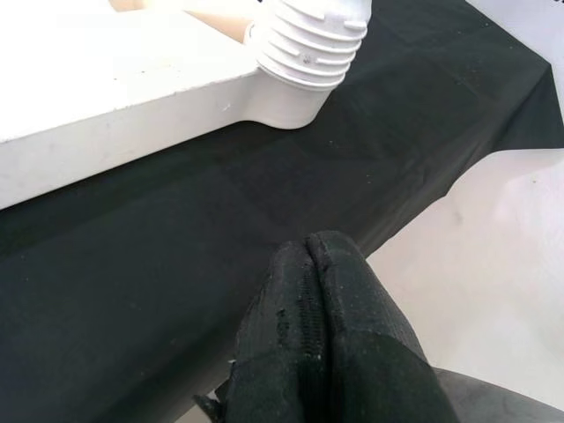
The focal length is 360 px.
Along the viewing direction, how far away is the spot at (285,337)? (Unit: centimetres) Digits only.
6.1
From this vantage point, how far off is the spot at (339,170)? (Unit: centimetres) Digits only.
23.9
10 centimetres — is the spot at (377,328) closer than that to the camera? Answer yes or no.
yes
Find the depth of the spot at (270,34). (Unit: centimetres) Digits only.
18.7
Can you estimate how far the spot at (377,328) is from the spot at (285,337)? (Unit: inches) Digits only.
0.6
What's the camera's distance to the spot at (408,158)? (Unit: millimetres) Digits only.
280
